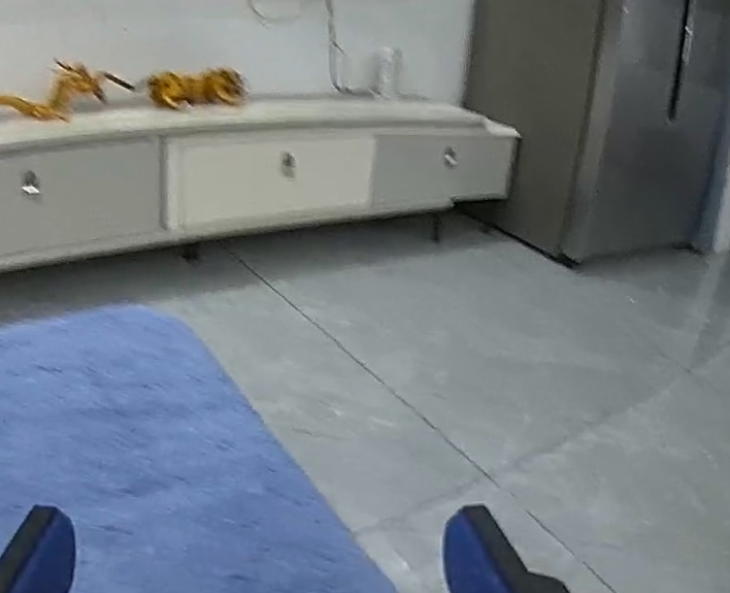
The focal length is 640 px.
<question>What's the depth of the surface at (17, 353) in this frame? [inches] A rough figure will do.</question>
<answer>14 in</answer>
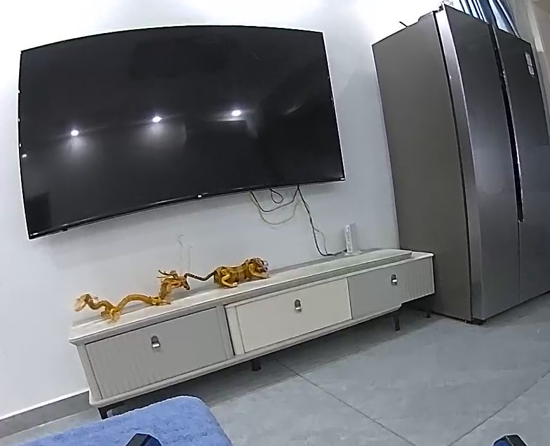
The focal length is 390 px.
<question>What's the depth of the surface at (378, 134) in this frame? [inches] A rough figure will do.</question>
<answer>88 in</answer>
